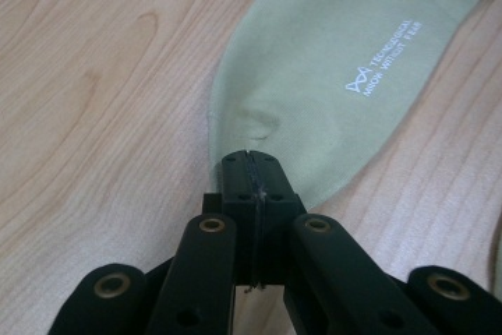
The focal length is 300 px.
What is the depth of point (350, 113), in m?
0.102
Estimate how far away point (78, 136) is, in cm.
12.9
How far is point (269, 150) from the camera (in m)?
0.101
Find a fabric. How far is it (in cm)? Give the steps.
Position in the image: (328, 63)
Opposite edges: (244, 20), (401, 118)
Apparent span = √((401 − 244)² + (118 − 20)²) = 185 px
Actual span ≈ 7.4 cm
Depth = focal length × actual span / apparent span = 300 × 7.4 / 185 = 12.0 cm
